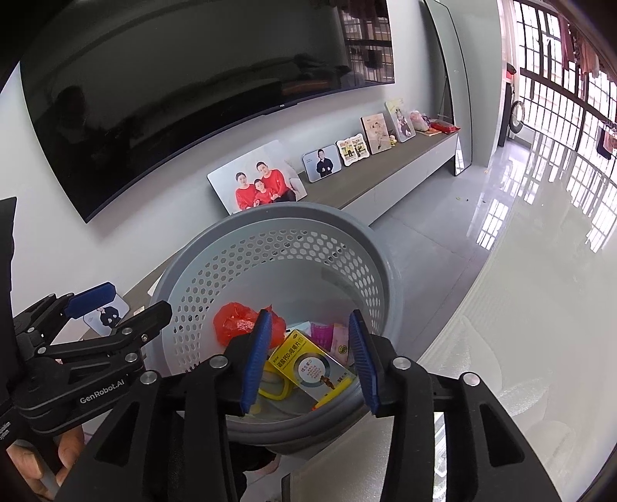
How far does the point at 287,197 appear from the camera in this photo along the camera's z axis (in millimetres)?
834

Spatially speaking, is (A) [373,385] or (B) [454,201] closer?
(A) [373,385]

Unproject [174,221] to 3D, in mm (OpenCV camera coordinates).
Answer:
(-475, -146, 725)

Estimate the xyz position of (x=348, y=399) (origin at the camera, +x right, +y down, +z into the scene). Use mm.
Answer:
(26, 90, 138)

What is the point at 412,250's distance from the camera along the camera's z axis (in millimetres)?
1118

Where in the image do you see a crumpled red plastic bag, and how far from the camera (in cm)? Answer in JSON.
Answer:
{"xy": [235, 320], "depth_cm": 28.5}

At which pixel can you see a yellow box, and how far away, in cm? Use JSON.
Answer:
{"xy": [312, 366], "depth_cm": 31.3}

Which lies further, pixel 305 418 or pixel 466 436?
pixel 305 418

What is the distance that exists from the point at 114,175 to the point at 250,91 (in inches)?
18.44

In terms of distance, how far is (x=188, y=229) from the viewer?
78.0 centimetres

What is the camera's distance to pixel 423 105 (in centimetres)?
130.1

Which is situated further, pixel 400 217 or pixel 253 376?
pixel 400 217

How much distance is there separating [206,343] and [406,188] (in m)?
1.127

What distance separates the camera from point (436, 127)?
1.206 m

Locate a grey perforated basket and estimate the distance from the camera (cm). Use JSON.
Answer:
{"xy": [269, 247], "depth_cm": 33.1}

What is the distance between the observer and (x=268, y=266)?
0.351 meters

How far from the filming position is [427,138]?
1.141m

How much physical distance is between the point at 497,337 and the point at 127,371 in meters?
0.225

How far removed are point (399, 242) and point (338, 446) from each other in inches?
45.92

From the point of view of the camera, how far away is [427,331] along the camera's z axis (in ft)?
2.776
